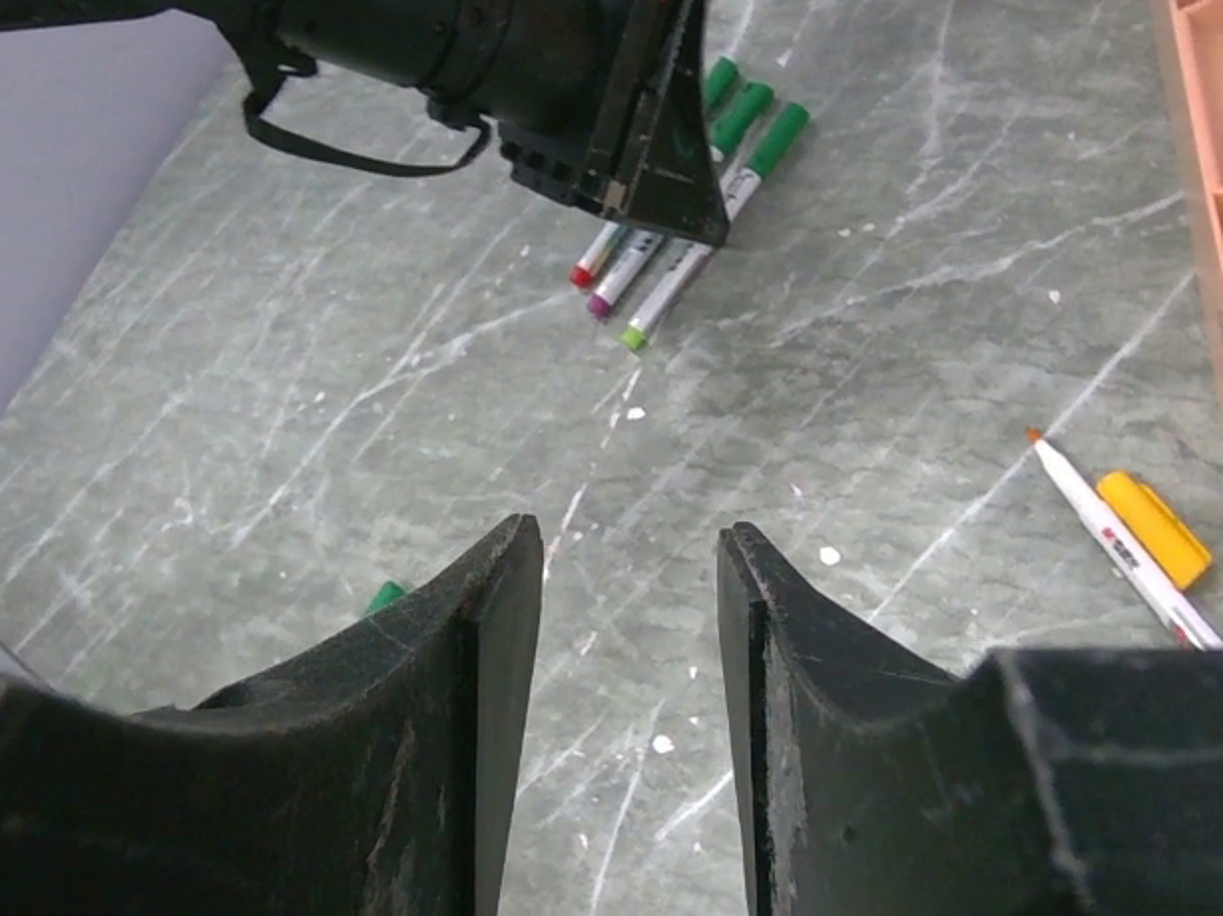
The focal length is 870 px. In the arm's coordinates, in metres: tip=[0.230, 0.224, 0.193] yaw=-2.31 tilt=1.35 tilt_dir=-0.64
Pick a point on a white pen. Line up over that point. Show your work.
White pen: at (1130, 558)
Going straight down, the gripper lands at: (871, 704)
Gap right in the image ≈ 0.090 m
Gap up in the image ≈ 0.038 m
Image right, in the arm's axes = (cos(yaw), sin(yaw)) = (cos(-2.31), sin(-2.31)) = (-0.674, -0.739)
Image up, in the arm's axes = (-sin(yaw), cos(yaw)) = (0.739, -0.674)
Move = gap right · image right + gap up · image up = 0.090 · (-0.674, -0.739) + 0.038 · (0.739, -0.674) = (-0.033, -0.092) m
New position = tip + move = (0.230, 0.224) + (-0.033, -0.092) = (0.197, 0.132) m
Length of the move = √((-0.033)² + (-0.092)²) = 0.098 m
Lined up before moving (within 0.02 m)? 0.098 ≥ 0.02, so no
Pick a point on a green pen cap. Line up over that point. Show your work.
Green pen cap: at (791, 120)
Going straight down, the gripper lands at: (871, 704)
Gap right in the image ≈ -0.006 m
Gap up in the image ≈ 0.260 m
Image right, in the arm's axes = (cos(yaw), sin(yaw)) = (cos(-2.31), sin(-2.31)) = (-0.674, -0.739)
Image up, in the arm's axes = (-sin(yaw), cos(yaw)) = (0.739, -0.674)
Move = gap right · image right + gap up · image up = -0.006 · (-0.674, -0.739) + 0.260 · (0.739, -0.674) = (0.196, -0.171) m
New position = tip + move = (0.230, 0.224) + (0.196, -0.171) = (0.426, 0.053) m
Length of the move = √(0.196² + (-0.171)²) = 0.260 m
Lined up before moving (within 0.02 m)? 0.260 ≥ 0.02, so no
